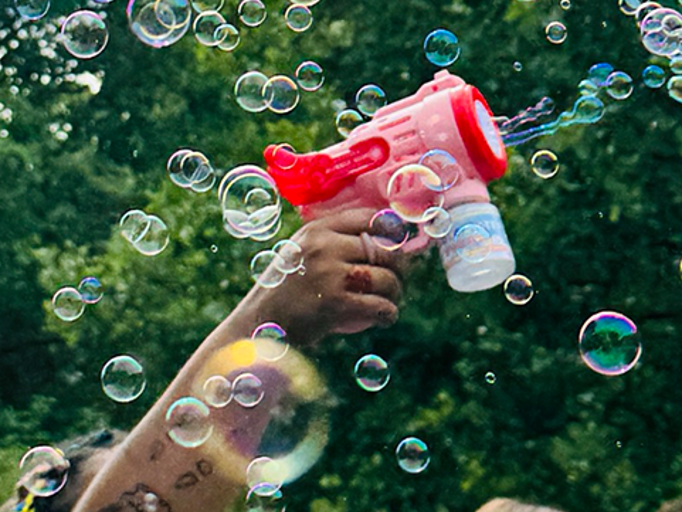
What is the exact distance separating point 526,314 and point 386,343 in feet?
3.34

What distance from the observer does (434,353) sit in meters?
11.8

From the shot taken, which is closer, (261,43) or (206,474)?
(206,474)

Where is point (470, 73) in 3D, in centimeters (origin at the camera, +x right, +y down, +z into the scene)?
(74, -106, 1088)

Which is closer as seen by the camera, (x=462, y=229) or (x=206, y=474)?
(x=206, y=474)

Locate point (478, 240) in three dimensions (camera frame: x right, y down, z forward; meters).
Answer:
(0.18, -0.02, 2.46)

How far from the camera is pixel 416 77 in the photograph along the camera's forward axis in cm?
1160

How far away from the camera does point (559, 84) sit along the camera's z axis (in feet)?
35.1

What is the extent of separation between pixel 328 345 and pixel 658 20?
6.17m

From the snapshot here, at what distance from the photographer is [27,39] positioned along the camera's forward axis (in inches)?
735

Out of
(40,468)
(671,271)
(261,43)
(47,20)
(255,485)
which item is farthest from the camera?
(47,20)

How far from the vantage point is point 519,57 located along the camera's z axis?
424 inches

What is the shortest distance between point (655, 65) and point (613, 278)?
1.28 m

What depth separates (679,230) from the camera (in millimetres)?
10439

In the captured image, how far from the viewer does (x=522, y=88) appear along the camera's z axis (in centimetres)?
1081

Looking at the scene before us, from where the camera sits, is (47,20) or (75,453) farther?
(47,20)

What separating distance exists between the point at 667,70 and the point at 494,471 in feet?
8.32

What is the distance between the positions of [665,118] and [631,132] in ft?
0.66

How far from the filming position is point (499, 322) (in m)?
11.0

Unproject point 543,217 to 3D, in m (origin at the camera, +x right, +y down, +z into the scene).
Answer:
(1.13, -0.22, 10.60)

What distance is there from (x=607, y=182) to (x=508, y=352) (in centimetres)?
116

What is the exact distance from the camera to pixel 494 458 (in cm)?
1113

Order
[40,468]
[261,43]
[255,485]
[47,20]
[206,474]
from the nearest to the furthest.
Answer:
1. [206,474]
2. [40,468]
3. [255,485]
4. [261,43]
5. [47,20]
